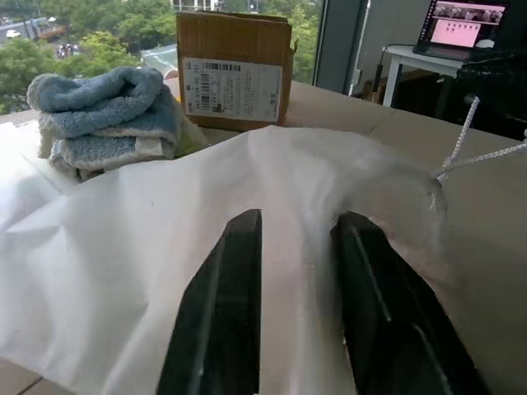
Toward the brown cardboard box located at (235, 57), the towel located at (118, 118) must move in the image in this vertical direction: up.
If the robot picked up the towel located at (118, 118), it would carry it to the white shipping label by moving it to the right in the frame.
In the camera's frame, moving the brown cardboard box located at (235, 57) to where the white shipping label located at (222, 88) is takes 1.7 centimetres to the left, 3.1 centimetres down and 2.0 centimetres forward.
